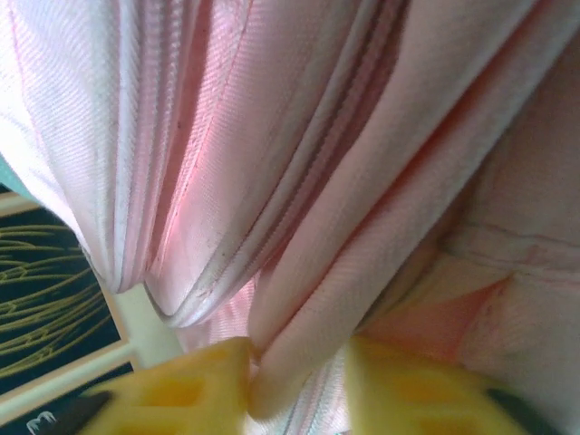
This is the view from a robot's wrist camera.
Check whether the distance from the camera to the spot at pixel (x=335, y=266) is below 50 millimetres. nope
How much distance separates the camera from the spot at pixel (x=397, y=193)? roughly 67 millimetres
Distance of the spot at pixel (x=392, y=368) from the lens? roughly 71 millimetres
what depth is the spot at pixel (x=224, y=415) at roughly 63 millimetres
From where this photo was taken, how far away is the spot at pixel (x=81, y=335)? roughly 661 millimetres
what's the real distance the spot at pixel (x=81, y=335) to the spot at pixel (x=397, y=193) roughly 754 millimetres
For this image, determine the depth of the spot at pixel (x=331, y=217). roughly 70 millimetres
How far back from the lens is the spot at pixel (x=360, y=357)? roughly 75 millimetres
